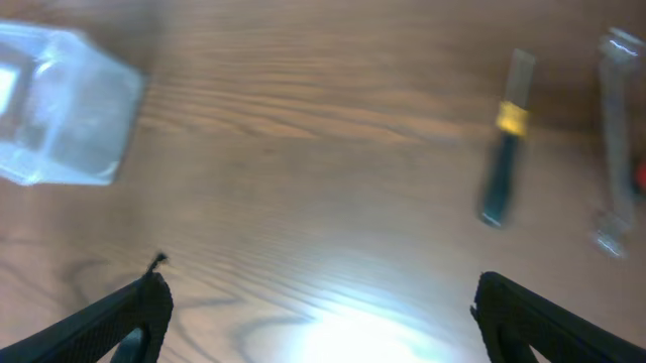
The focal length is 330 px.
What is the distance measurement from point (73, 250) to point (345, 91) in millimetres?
448

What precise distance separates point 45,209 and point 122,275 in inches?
8.21

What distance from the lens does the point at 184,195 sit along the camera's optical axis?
0.399m

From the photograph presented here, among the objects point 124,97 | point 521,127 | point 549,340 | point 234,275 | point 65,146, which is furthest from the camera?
point 124,97

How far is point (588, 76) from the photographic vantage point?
10.04 inches

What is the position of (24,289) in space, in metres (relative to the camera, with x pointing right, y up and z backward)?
(-0.455, -0.170, -0.501)

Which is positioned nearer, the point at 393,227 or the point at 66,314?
the point at 393,227

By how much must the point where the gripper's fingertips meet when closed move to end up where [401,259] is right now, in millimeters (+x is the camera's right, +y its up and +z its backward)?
(72, -36, -196)

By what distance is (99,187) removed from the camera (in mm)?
463

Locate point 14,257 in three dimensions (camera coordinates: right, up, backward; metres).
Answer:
(-0.490, -0.125, -0.521)

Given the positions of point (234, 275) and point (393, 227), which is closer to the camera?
point (393, 227)

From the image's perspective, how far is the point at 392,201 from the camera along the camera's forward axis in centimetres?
30.1

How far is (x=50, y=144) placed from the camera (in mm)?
379

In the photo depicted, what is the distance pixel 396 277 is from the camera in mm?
290

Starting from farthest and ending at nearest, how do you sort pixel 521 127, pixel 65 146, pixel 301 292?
pixel 65 146 → pixel 301 292 → pixel 521 127

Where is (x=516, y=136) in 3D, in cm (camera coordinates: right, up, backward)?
(15.6, 3.4, -25.9)

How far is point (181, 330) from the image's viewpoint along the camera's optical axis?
373 mm

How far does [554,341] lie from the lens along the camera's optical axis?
6.5 centimetres

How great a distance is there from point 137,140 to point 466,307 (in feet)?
1.443

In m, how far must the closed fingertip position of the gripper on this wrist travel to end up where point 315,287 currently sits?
0.234

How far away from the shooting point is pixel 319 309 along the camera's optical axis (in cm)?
31.3

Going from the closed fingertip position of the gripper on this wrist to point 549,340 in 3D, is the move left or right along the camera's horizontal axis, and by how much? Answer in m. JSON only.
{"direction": "right", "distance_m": 0.047}

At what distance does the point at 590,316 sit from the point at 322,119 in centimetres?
27.3

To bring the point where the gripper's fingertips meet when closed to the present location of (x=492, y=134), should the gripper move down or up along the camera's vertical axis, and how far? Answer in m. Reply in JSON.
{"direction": "up", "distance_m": 0.073}

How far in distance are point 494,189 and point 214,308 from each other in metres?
0.305

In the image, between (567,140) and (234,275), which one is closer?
(567,140)

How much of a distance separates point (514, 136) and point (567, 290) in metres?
0.122
